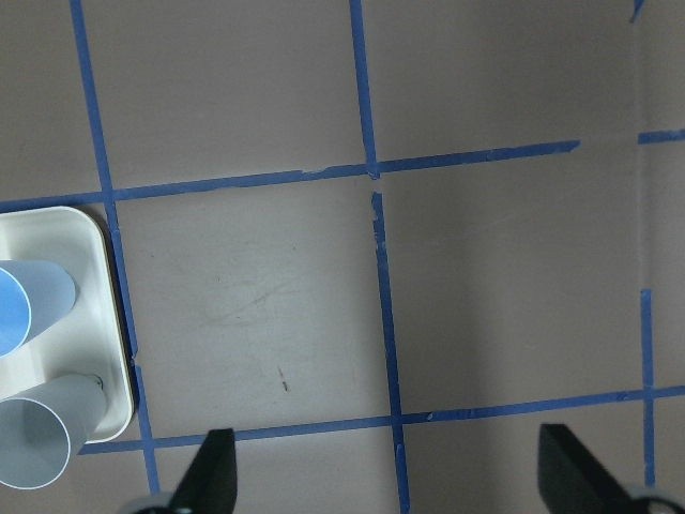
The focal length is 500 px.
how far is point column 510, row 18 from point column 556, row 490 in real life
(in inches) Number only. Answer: 16.1
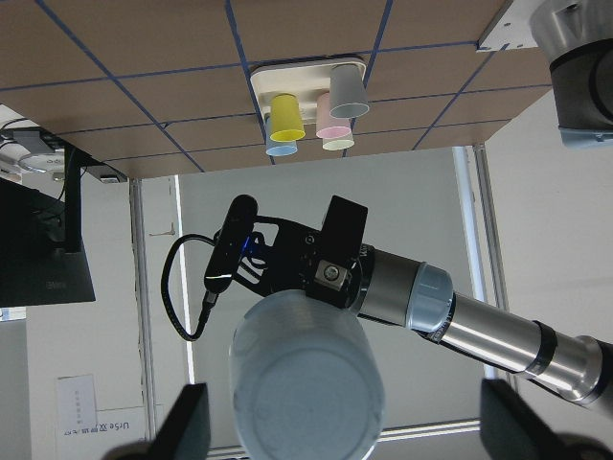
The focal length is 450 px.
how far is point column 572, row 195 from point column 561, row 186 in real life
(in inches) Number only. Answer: 2.9
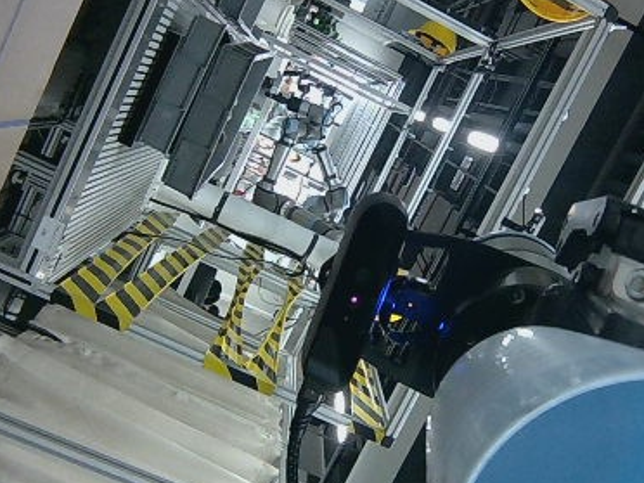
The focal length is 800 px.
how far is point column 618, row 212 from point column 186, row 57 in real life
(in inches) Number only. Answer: 75.7
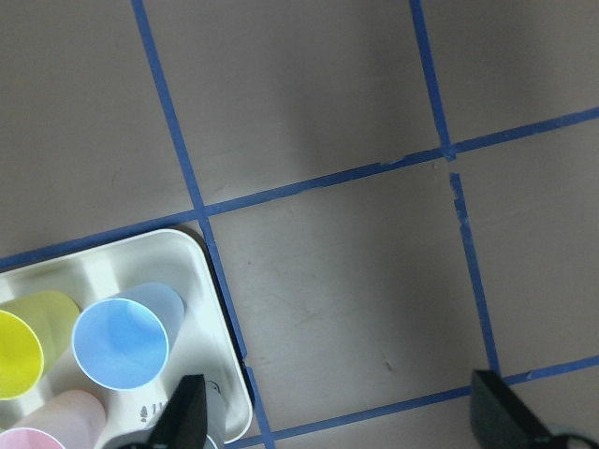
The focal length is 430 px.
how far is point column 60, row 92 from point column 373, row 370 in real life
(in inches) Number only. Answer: 15.7
